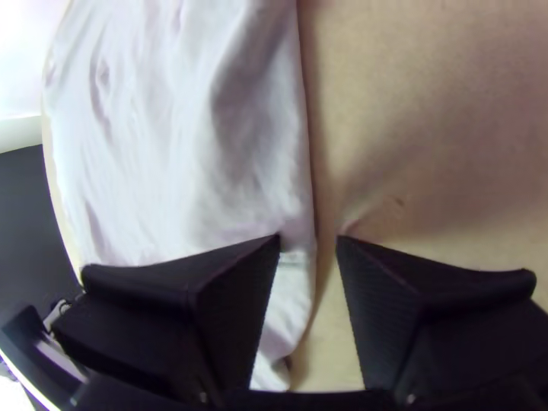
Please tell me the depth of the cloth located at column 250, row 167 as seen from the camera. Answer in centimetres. 11.7 cm
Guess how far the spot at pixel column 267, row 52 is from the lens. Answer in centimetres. 10.1 cm
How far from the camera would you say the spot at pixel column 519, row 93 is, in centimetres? 5.6 cm
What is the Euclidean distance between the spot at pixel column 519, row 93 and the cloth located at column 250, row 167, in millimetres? 118 mm
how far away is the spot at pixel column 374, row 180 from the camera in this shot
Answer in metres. 0.099 m
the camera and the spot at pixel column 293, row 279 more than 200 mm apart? No
